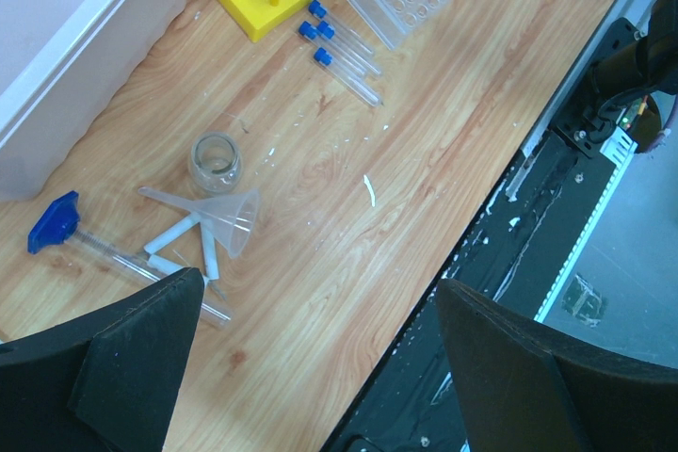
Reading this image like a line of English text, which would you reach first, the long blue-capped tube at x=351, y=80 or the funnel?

the funnel

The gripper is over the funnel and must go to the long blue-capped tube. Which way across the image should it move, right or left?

right

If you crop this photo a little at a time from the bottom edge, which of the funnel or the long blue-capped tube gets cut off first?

the funnel

